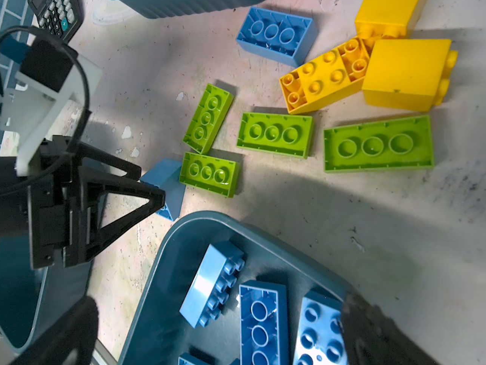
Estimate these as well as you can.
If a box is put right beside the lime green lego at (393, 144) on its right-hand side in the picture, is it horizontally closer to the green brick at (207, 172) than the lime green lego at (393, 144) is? no
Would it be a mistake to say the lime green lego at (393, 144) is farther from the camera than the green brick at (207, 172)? yes
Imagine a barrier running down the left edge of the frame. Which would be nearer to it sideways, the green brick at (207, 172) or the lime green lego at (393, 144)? the green brick
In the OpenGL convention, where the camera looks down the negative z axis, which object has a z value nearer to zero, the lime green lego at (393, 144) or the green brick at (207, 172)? the lime green lego
